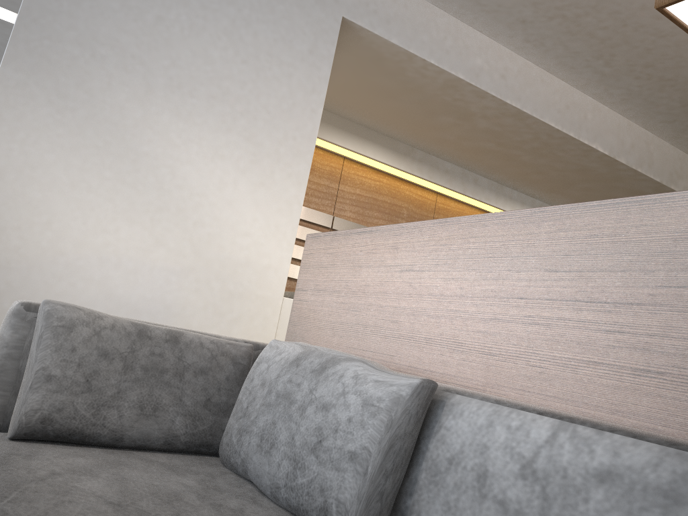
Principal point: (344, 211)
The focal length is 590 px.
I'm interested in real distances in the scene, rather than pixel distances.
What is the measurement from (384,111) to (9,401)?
115 inches

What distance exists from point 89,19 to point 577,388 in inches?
82.3

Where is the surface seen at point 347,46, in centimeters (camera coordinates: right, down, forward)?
(2, -87, 313)

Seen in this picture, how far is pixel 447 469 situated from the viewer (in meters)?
0.98

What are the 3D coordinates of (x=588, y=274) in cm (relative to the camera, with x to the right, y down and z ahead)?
(44, 11, 107)

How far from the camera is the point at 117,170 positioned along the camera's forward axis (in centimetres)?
224

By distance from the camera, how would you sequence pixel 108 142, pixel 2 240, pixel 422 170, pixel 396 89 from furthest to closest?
pixel 422 170, pixel 396 89, pixel 108 142, pixel 2 240

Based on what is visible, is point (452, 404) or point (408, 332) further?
point (408, 332)

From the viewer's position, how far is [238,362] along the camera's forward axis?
62.3 inches

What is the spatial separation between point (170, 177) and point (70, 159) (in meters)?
0.37

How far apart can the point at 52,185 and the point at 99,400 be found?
3.46 ft

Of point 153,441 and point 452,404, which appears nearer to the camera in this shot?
point 452,404

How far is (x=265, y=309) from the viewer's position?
98.7 inches

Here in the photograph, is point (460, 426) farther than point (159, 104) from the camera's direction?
No

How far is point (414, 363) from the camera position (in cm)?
140

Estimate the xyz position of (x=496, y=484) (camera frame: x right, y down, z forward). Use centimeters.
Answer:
(23, 41, 89)

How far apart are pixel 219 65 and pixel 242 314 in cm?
104

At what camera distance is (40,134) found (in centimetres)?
211

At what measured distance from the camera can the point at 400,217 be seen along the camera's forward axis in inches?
179

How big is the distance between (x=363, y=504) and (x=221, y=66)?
1.96m

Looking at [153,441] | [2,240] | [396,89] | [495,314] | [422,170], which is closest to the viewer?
[495,314]

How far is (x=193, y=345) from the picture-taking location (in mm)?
1518

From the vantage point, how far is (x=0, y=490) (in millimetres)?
943
